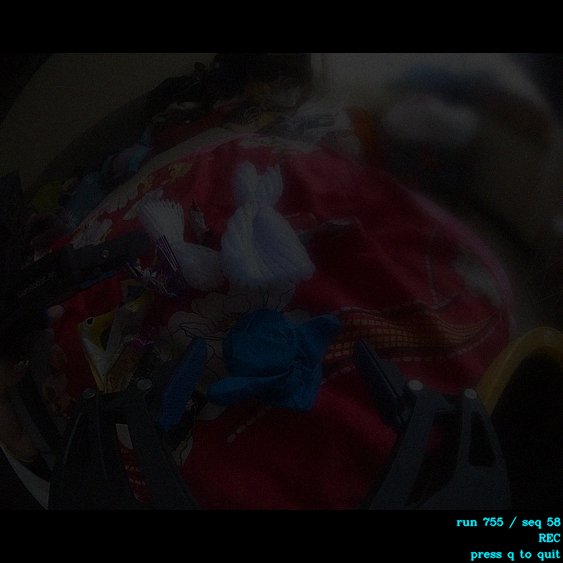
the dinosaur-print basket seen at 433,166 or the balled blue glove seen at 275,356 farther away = dinosaur-print basket
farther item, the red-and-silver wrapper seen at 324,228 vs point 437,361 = red-and-silver wrapper seen at 324,228
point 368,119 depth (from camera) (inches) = 41.7
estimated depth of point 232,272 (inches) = 5.1
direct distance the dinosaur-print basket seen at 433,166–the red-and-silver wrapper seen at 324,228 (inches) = 37.3
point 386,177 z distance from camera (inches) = 8.0
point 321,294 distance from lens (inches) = 6.3
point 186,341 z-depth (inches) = 5.7
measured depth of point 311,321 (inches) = 5.2
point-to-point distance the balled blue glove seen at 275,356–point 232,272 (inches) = 2.2
